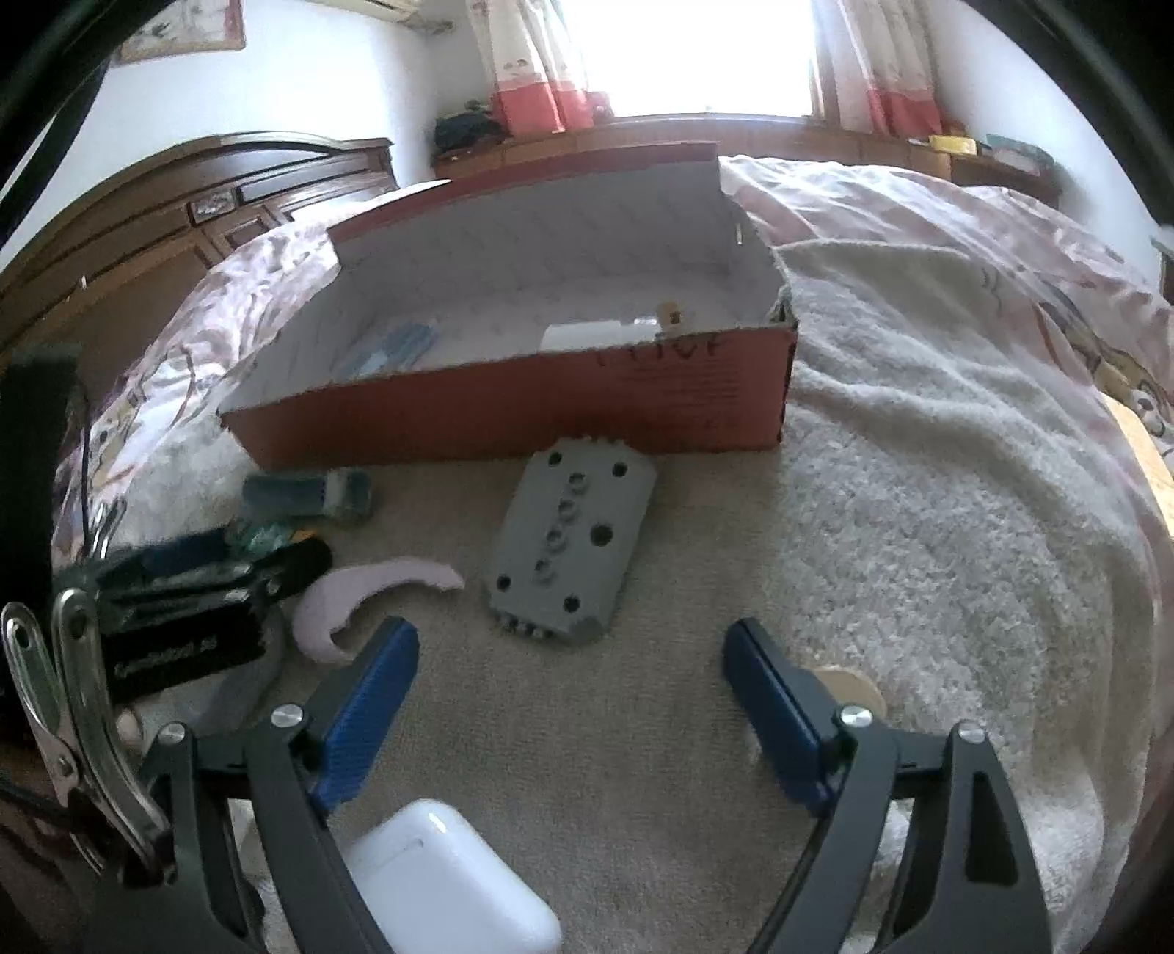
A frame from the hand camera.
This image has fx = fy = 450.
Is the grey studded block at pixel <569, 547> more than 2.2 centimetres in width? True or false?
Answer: true
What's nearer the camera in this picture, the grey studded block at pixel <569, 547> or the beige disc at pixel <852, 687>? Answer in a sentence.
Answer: Of the grey studded block at pixel <569, 547> and the beige disc at pixel <852, 687>, the one in front from the camera's view is the beige disc.
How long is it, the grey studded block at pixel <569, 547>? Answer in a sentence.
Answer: Lengthwise, the grey studded block at pixel <569, 547> comes in at around 6.8 centimetres.
